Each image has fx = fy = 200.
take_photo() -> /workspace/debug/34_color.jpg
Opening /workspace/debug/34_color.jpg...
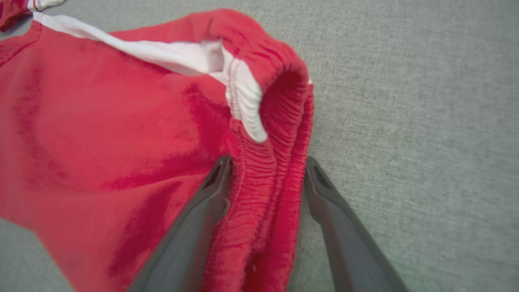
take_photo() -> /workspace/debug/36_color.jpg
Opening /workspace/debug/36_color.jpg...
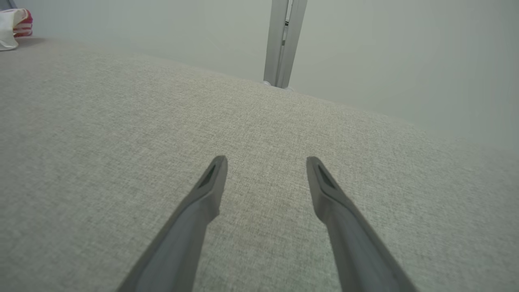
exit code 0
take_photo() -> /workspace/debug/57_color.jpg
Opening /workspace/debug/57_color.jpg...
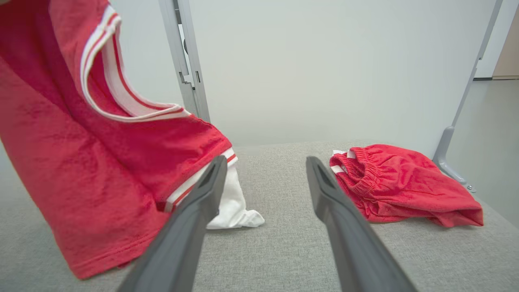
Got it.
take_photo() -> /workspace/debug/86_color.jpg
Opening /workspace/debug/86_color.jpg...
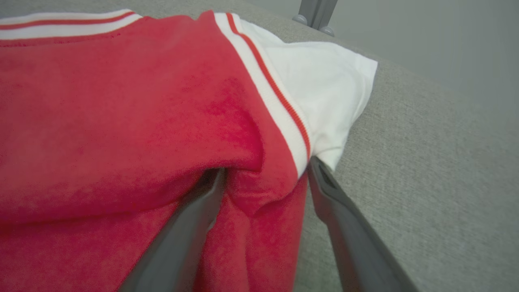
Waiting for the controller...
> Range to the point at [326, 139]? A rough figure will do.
The point at [326, 139] has a depth from the camera of 109 millimeters.
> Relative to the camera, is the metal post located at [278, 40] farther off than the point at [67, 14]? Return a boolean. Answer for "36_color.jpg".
false
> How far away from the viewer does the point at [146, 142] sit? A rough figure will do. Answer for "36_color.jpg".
The depth of the point at [146, 142] is 154 millimeters.
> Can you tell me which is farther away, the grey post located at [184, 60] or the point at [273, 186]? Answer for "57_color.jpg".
Looking at the grey post located at [184, 60] and the point at [273, 186], the one further back is the grey post located at [184, 60].
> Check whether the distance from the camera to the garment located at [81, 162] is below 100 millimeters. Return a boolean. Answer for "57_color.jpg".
false
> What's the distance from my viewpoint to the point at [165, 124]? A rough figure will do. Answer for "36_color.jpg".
Seen from the camera, the point at [165, 124] lies at a depth of 172 millimeters.
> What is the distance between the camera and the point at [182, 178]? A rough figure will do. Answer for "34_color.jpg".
The estimated depth of the point at [182, 178] from the camera is 106 millimeters.
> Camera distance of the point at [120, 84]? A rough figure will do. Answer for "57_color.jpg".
From where the picture was taken, the point at [120, 84] is about 174 millimeters away.
